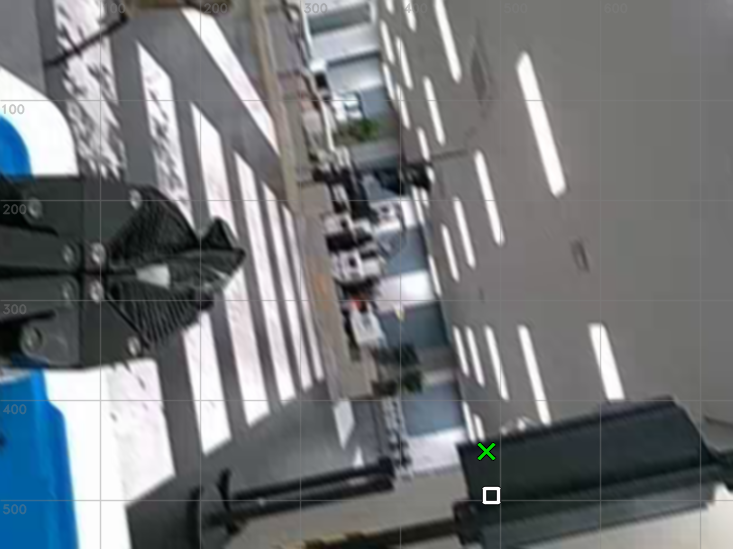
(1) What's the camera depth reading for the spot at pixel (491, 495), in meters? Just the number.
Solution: 1.49
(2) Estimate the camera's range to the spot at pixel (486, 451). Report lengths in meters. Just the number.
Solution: 1.56
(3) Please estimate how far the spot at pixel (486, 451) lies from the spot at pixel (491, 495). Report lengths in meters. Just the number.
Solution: 0.13
